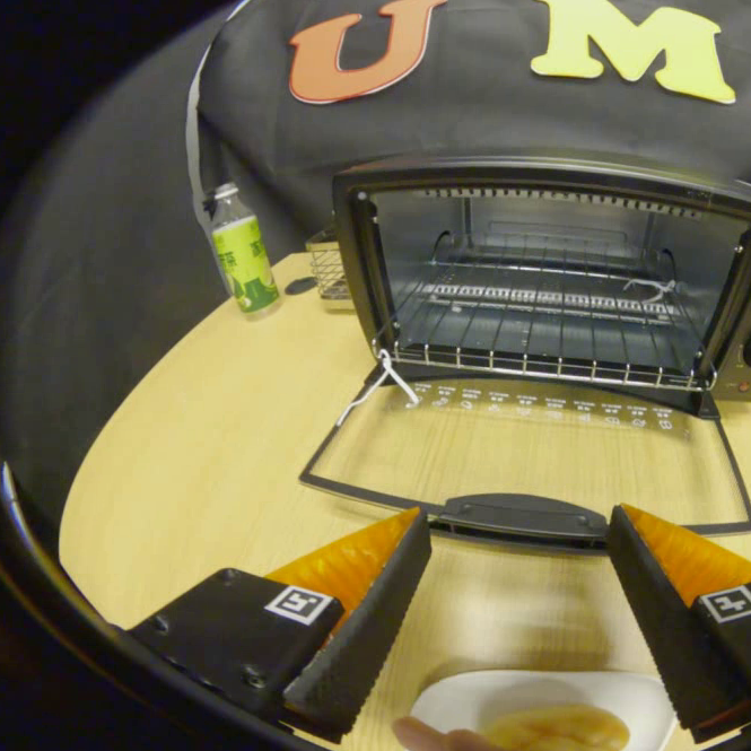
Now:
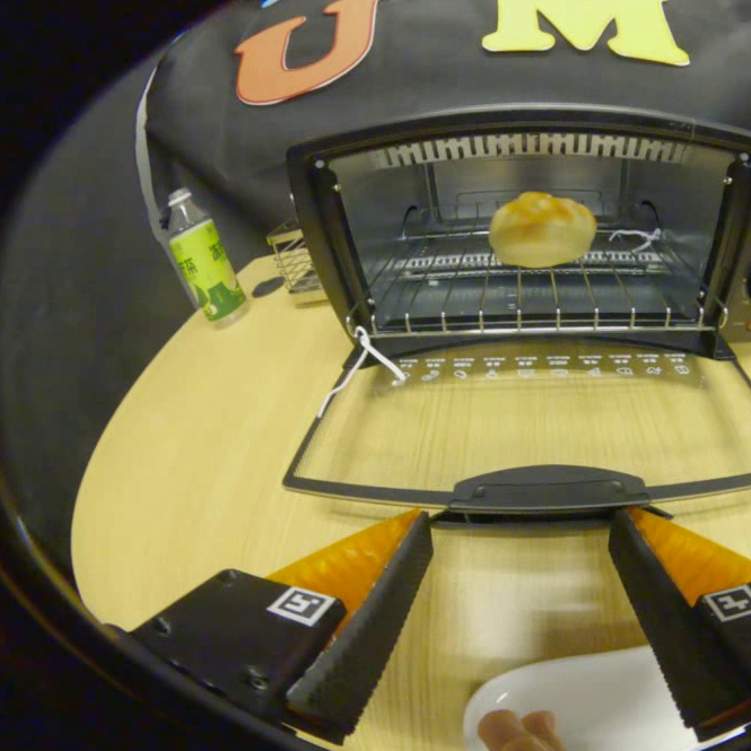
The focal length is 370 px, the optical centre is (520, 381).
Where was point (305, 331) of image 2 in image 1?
[332, 338]
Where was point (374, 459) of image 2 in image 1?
[381, 468]
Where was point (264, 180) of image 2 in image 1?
[309, 179]
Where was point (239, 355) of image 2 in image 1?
[266, 351]
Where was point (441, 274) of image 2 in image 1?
[464, 303]
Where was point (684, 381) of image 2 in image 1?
[669, 433]
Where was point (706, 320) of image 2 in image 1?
[696, 380]
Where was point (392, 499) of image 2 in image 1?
[392, 505]
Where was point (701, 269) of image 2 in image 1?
[703, 330]
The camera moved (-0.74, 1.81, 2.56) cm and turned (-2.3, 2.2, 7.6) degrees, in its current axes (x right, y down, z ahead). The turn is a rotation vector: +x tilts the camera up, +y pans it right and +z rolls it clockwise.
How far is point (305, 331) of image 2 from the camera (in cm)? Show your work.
In image 1: (332, 338)
Lens distortion: too large to triangulate
Depth by eye ~ 31.4 cm
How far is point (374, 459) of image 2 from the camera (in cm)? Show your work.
In image 1: (381, 468)
Lens distortion: too large to triangulate
Depth by eye ~ 20.9 cm
